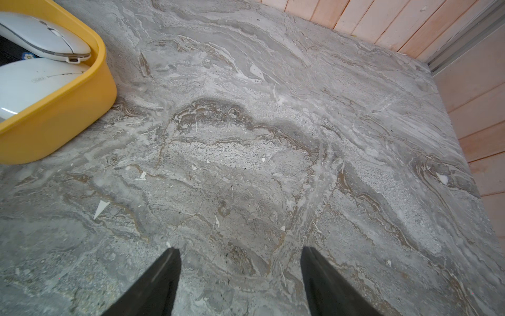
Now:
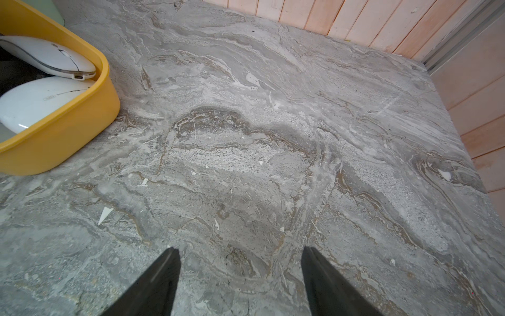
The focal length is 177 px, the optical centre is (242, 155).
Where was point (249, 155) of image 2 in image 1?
[251, 151]
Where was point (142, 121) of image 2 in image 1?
[140, 110]
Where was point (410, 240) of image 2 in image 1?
[406, 242]
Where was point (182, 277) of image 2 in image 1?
[182, 275]
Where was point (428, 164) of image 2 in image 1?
[427, 167]
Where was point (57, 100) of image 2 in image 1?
[49, 84]
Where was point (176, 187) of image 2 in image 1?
[176, 182]
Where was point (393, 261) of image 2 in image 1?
[389, 262]
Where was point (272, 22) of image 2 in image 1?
[278, 11]
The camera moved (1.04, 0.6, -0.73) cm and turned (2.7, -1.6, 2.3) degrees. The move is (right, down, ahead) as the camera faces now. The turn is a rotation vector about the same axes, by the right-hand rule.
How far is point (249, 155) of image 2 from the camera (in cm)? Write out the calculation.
Match in image 1: (251, 151)
Lens distortion: small
Without the rotation = (251, 151) rotated by (-2.7, 1.6, -2.3) degrees = (256, 159)
Parallax in x = 256 - 249 = 7 px, too small to triangulate
Depth ≈ 26.0 cm
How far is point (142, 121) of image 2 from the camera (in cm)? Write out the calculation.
Match in image 1: (140, 110)
Lens distortion: small
Without the rotation = (140, 110) rotated by (-2.7, 1.6, -2.3) degrees = (146, 123)
Parallax in x = 146 - 142 = 4 px, too small to triangulate
Depth ≈ 26.0 cm
